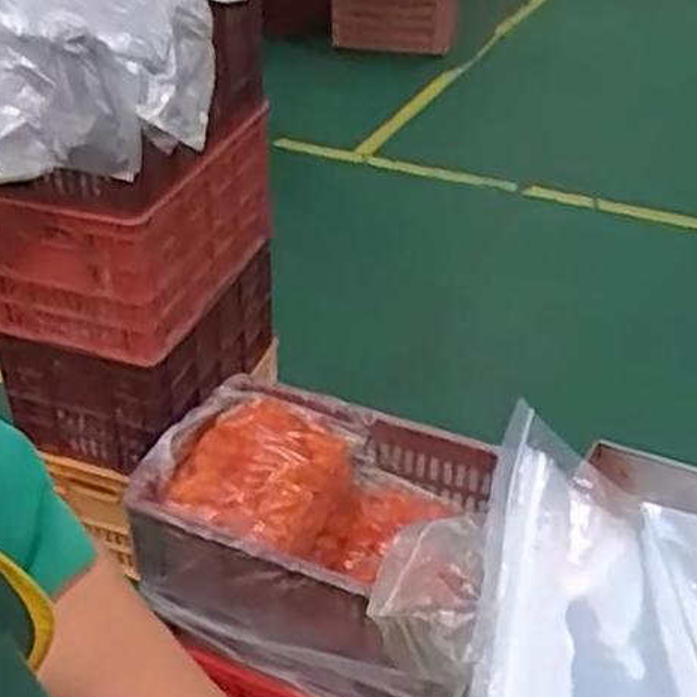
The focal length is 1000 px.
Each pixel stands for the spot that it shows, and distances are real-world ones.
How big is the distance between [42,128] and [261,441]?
473 mm

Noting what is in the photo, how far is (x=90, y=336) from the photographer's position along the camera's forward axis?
140.9 cm

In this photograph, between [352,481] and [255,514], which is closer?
[255,514]

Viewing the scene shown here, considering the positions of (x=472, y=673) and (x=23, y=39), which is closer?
(x=472, y=673)

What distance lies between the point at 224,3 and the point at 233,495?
0.66m

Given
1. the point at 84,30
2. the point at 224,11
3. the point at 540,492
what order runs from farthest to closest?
the point at 224,11
the point at 84,30
the point at 540,492

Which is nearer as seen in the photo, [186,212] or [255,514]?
[255,514]

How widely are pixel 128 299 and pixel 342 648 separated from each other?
1.839 ft

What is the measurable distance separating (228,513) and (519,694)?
0.70 metres

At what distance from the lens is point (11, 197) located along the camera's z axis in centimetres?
131.3

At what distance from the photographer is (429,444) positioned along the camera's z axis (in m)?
1.31

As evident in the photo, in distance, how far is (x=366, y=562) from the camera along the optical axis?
1266mm

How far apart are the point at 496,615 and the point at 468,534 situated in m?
0.09

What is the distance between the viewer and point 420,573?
0.58 metres

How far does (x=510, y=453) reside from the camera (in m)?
0.59

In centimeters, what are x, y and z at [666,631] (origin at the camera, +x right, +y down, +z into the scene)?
(19.1, 17.1, 60.8)

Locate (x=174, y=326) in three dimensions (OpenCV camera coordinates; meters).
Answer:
(-0.255, -0.033, 1.451)

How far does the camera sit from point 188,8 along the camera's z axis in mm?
1181

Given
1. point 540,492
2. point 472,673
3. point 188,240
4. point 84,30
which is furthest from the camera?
point 188,240

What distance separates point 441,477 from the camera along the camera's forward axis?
4.344ft

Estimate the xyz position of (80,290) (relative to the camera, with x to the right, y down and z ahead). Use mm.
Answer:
(-372, -81, 1364)

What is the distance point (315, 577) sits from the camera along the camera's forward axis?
1.12 metres

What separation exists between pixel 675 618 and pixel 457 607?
0.496 ft
